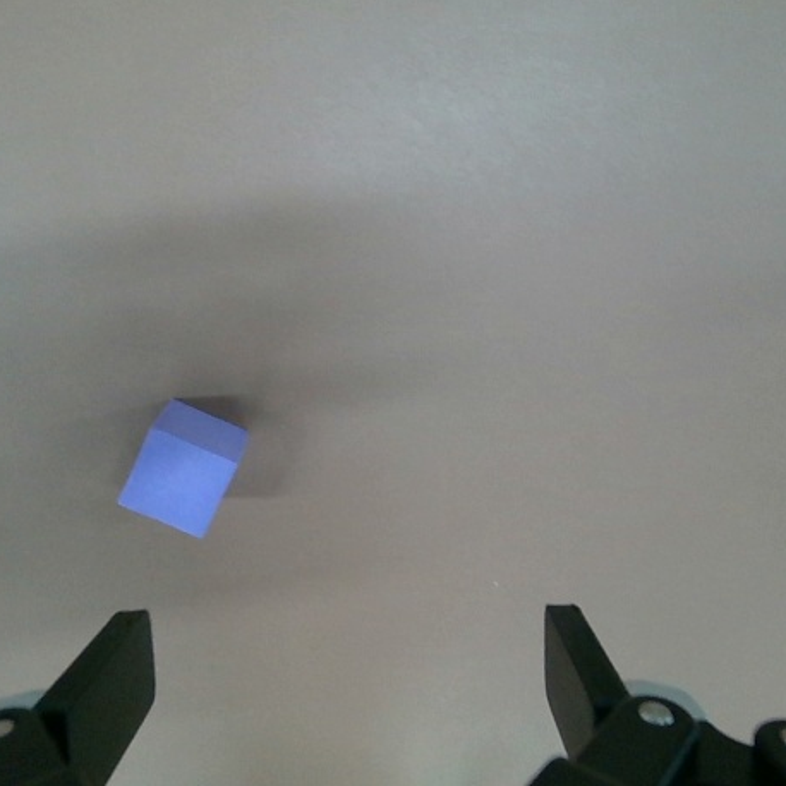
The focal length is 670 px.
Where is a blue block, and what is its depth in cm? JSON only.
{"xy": [186, 467], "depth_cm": 42.8}
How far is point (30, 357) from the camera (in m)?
0.458
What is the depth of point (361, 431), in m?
0.492
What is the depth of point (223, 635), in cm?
53.6
